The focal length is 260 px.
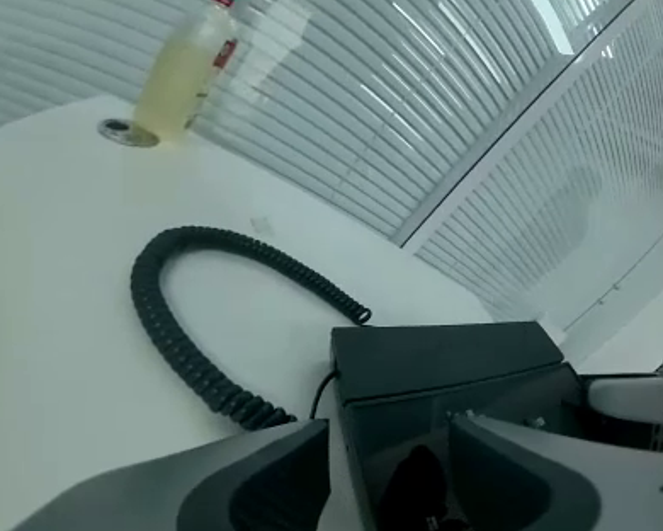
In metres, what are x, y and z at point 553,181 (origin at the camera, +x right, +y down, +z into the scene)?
(0.498, -0.215, 0.449)

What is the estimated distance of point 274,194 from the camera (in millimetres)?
322

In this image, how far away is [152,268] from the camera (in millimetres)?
129

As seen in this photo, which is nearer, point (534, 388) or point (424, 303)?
point (534, 388)

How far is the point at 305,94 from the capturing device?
34.9cm

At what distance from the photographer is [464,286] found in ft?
2.06

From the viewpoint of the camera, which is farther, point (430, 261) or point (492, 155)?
point (430, 261)

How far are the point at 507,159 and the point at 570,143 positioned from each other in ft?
0.59

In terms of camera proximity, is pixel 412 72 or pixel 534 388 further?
pixel 412 72

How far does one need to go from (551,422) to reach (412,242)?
402 millimetres

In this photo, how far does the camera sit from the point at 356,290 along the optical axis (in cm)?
26.4

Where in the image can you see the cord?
(153, 303)

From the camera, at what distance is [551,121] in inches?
14.46

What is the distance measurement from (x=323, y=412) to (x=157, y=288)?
0.11 meters

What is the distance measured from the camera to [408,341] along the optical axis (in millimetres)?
132

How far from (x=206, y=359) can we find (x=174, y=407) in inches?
1.01

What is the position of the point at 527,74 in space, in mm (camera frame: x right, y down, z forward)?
(324, -360, 324)

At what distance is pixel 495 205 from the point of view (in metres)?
0.48
